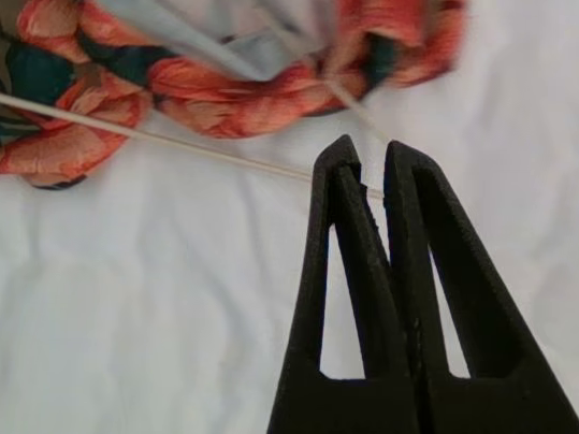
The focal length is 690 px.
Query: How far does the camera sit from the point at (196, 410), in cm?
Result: 40.0 cm
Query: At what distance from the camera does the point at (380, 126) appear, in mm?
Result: 414 mm
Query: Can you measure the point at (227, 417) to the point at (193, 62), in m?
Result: 0.201 m
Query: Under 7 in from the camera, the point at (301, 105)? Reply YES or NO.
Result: NO
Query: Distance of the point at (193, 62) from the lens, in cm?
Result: 34.3 cm
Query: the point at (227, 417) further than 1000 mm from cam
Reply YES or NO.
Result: NO
